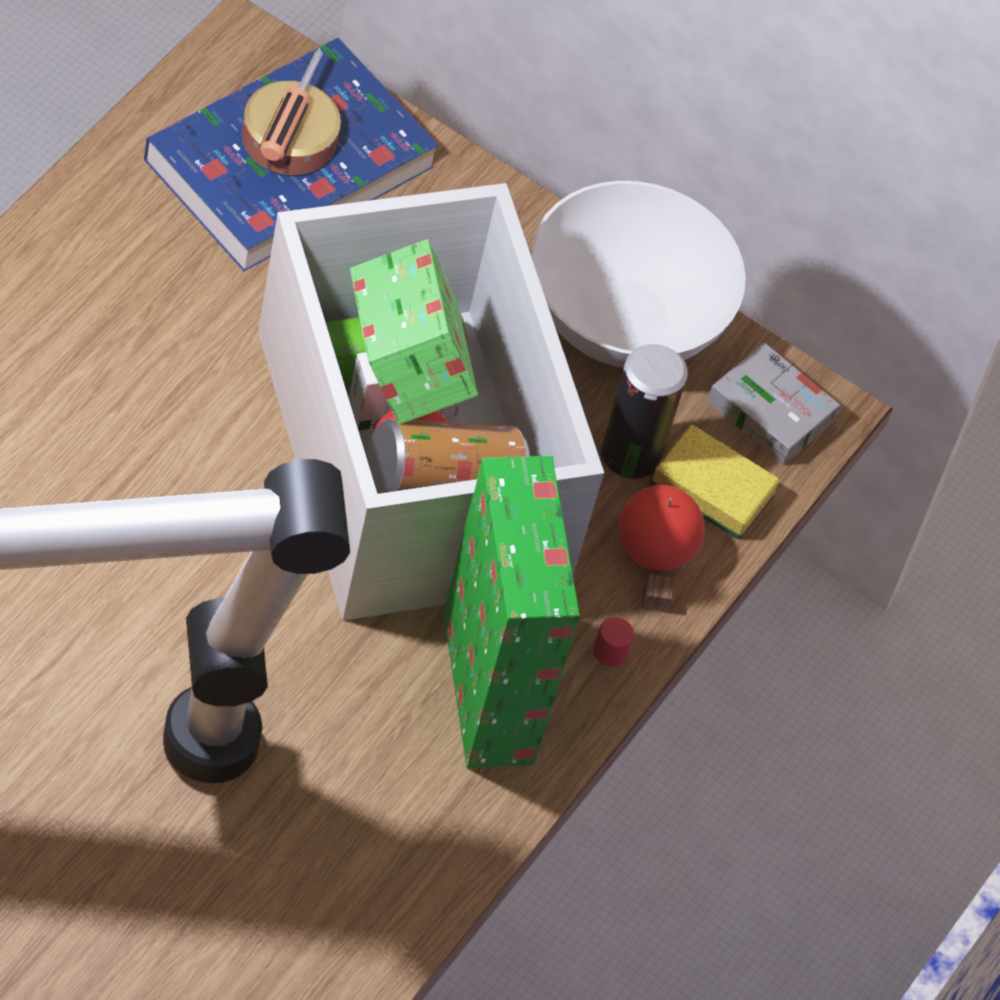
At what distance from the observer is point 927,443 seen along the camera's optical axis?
410.7 centimetres

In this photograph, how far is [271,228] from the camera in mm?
3661

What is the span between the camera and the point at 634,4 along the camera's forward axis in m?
3.922

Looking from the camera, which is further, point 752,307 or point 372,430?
point 752,307

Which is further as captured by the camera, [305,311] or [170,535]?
[305,311]

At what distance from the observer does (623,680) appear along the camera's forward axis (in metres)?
3.493

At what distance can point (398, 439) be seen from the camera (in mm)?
3424

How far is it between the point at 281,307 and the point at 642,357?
1.010 ft

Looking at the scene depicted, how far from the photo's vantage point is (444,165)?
377.0 centimetres

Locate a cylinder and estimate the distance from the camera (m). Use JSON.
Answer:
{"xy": [613, 641], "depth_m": 3.473}

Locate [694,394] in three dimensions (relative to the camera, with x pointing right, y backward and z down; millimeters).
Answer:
(170, -3668, -92)

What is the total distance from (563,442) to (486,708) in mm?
249

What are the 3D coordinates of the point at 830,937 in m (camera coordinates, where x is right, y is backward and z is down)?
(0.324, -4.108, 0.429)

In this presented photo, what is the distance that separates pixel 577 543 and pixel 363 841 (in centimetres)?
31.6

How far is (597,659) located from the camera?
3.498 m

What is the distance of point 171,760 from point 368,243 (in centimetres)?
48.6

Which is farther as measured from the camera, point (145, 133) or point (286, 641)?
point (145, 133)

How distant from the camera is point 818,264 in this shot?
402.0 centimetres
